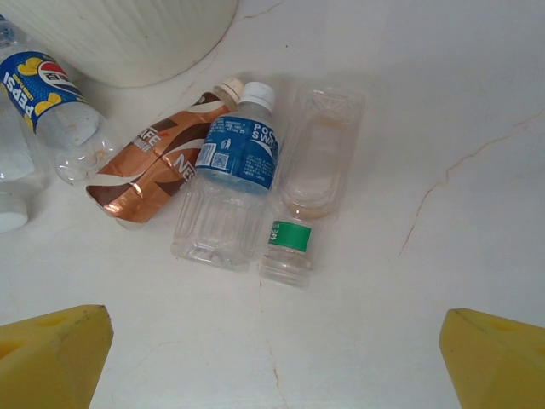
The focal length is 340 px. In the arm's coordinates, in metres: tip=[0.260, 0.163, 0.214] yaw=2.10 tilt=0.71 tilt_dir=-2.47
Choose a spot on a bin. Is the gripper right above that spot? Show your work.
Bin: at (128, 34)
Going straight down, the gripper lands at: (302, 298)
Error right in the picture ≈ -0.138 m
Error up in the picture ≈ 0.212 m
Picture right, in the arm's axes = (cos(yaw), sin(yaw)) = (cos(2.10), sin(2.10)) = (-0.505, 0.863)
Picture up, in the arm's axes = (-sin(yaw), cos(yaw)) = (-0.863, -0.505)
Move = error right * picture right + error up * picture up = -0.138 * (-0.505, 0.863) + 0.212 * (-0.863, -0.505) = (-0.113, -0.226) m
Target = tip + move = (0.260, 0.163) + (-0.113, -0.226) = (0.147, -0.063) m
Length of the move = sqrt((-0.113)^2 + (-0.226)^2) = 0.253 m
Lined up (within 0.02 m)? 0.253 >= 0.02, so no
